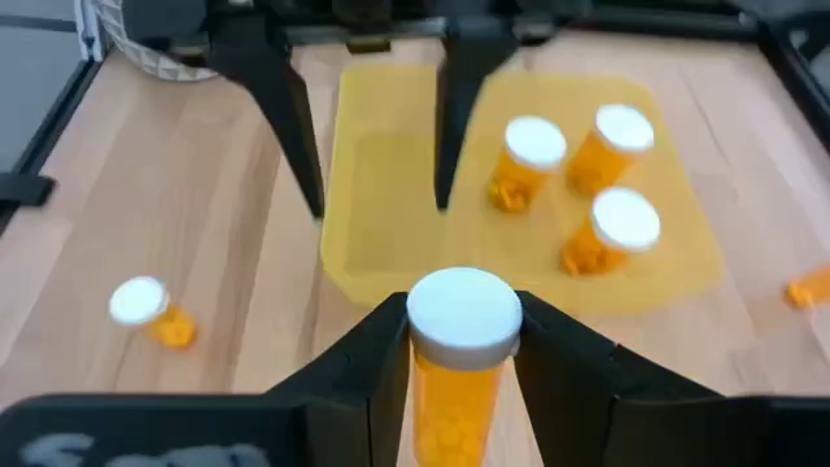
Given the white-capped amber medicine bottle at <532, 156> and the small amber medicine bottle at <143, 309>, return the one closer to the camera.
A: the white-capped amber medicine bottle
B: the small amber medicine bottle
B

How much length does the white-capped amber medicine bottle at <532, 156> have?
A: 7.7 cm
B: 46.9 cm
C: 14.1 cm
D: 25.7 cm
A

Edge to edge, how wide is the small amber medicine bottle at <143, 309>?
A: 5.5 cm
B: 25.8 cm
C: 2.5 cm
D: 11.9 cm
C

